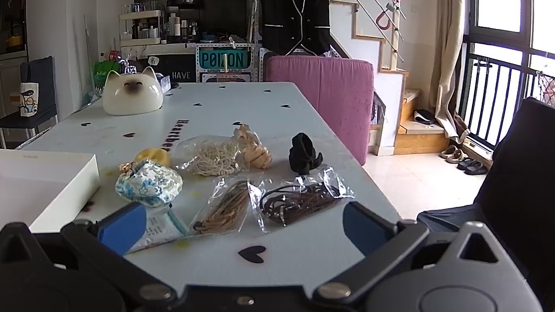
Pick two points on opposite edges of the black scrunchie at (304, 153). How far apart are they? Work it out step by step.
True size: about 5.1 cm
Edges: (289, 164), (313, 146)
Size in the image = sqrt((313 - 289)^2 + (164 - 146)^2) = 30 px
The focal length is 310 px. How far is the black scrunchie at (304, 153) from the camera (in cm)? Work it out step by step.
Distance from the camera = focal length * true size / size in the image = 310 * 5.1 / 30 = 52.7 cm
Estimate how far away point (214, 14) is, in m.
2.370
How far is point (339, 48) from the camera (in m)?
2.039
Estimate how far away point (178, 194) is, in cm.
41.4
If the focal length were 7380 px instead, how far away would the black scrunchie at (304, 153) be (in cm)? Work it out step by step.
Distance from the camera = focal length * true size / size in the image = 7380 * 5.1 / 30 = 1254.6 cm
